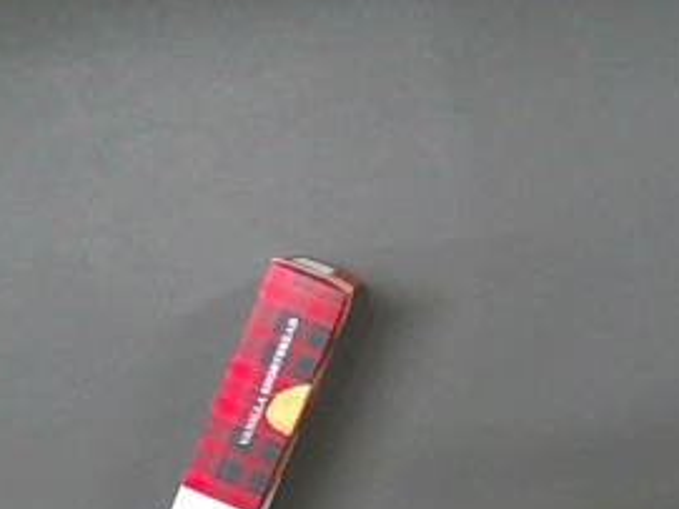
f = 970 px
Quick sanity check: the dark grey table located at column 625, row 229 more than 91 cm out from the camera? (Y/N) N
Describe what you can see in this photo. A narrow red plaid box labelled "Vanilla Shortbread" lies on a plain dark grey surface. It sits at an angle and runs off the bottom edge of the photo. The rest of the surface is empty.
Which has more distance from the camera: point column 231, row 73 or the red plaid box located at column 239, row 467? It's point column 231, row 73.
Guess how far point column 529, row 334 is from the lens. About 54.4 cm from the camera.
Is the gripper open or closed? I can't tell, because no gripper fingers are clearly visible in the photo.
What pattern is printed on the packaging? It has a red and black plaid pattern.
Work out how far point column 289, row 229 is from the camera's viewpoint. It's 55.2 cm away.
